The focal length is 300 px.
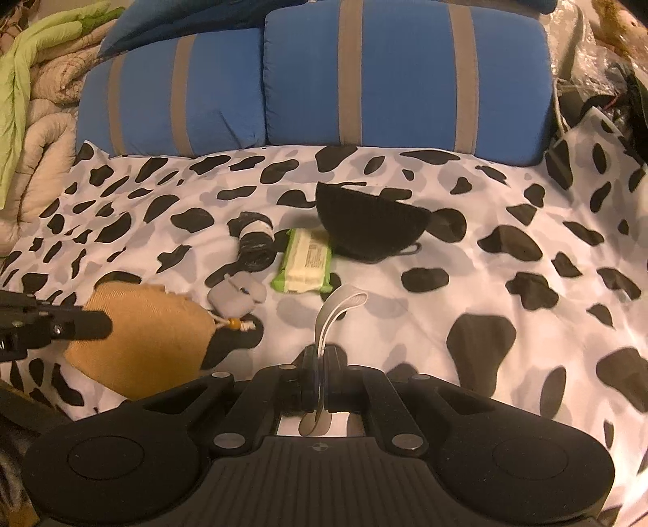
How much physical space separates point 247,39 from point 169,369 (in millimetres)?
664

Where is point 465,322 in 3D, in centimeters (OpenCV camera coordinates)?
(13.4, 3.8, 25.6)

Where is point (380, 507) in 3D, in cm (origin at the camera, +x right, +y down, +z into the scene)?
(1.0, 3.8, 4.0)

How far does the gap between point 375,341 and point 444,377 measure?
0.070 meters

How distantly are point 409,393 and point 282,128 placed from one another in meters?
0.609

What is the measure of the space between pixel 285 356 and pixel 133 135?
2.274ft

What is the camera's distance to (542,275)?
27.7 centimetres

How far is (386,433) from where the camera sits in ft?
0.199

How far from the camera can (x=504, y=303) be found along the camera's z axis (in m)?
0.266

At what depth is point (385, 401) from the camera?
7.6cm

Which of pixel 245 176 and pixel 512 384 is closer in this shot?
pixel 512 384

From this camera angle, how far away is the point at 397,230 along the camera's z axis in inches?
12.01

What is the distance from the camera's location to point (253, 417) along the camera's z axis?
0.066 meters

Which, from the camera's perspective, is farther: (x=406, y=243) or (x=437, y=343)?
(x=406, y=243)

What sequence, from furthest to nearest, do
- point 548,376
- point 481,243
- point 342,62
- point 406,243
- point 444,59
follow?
point 342,62
point 444,59
point 481,243
point 406,243
point 548,376

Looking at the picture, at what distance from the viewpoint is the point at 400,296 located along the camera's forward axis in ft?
0.983

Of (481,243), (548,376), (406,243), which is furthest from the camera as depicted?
(481,243)

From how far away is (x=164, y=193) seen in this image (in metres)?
0.497

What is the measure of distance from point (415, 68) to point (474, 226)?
31.6 centimetres

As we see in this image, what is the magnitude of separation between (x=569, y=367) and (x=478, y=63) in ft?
1.649

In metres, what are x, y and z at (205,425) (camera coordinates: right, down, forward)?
(-0.028, 0.035, 0.065)

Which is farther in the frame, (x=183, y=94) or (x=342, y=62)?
(x=183, y=94)

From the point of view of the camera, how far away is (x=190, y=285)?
1.123 ft
